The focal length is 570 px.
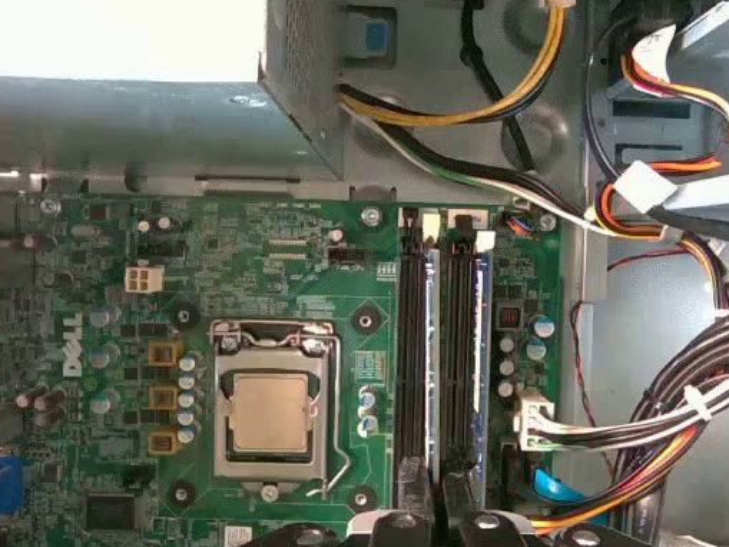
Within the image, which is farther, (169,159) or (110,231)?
(110,231)

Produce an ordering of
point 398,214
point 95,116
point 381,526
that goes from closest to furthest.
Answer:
point 381,526 < point 95,116 < point 398,214

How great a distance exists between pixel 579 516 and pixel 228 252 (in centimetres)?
16.5

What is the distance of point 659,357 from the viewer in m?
0.223

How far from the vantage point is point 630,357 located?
22.7cm

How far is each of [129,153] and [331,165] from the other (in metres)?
0.065

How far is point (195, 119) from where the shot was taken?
0.129 meters

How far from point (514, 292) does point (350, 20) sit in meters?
0.124

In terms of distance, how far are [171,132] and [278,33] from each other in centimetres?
5.0

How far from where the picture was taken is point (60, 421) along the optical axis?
24.4 centimetres

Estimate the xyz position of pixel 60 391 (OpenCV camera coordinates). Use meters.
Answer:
(-0.126, 0.049, 0.243)

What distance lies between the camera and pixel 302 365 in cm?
23.5

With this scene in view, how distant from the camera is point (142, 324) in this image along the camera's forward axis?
24.1 centimetres

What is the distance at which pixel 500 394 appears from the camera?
0.737 ft

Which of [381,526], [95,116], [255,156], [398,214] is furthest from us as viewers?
[398,214]

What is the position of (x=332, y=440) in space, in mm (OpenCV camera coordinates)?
(-13, 69, 236)

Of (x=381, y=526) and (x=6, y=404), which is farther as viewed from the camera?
(x=6, y=404)

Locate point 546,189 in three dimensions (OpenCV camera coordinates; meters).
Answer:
(0.072, -0.033, 0.219)

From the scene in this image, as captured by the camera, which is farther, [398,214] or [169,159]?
[398,214]

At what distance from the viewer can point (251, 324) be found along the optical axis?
9.31 inches

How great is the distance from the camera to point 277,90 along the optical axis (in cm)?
10.9

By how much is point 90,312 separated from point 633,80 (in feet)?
0.747
